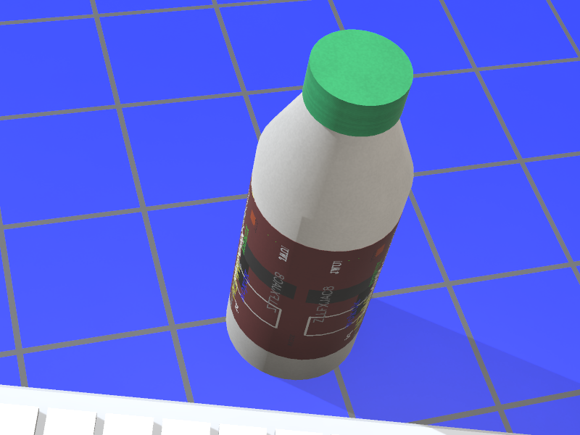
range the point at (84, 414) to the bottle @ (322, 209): 0.110 metres.
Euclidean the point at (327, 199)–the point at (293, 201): 0.011 metres.
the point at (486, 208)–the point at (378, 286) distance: 0.065 metres.
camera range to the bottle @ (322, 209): 0.335 metres.
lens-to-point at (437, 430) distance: 0.393 metres.
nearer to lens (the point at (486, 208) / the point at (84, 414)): The point at (84, 414).
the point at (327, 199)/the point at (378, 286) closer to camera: The point at (327, 199).
